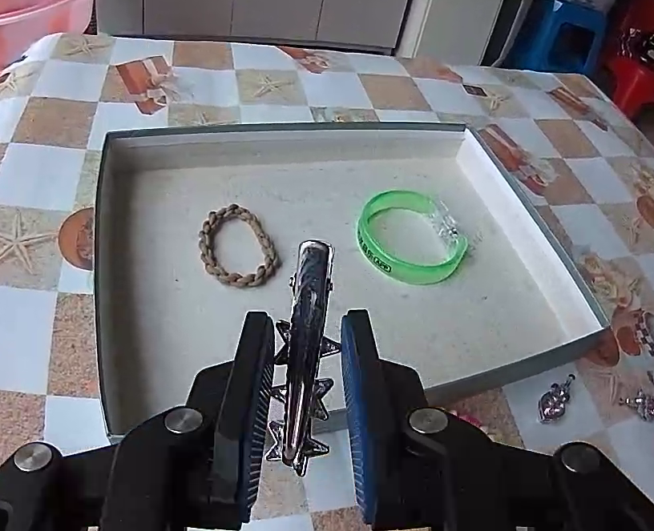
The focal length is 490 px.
Q1. Range to pixel (178, 29)?
A1. About 141.7 cm.

Q2. Please report the distance between the lens and pixel (232, 66).
A2. About 45.3 cm.

Q3. depth from camera for pixel (141, 198)
A3. About 31.6 cm.

Q4. Could you estimate how far pixel (311, 174) is from the camera?
A4. About 36.3 cm.

Q5. Find the depth of pixel (335, 227).
A5. About 33.2 cm.

Q6. is pixel (386, 214) closer than 80 cm to the camera
A6. Yes.

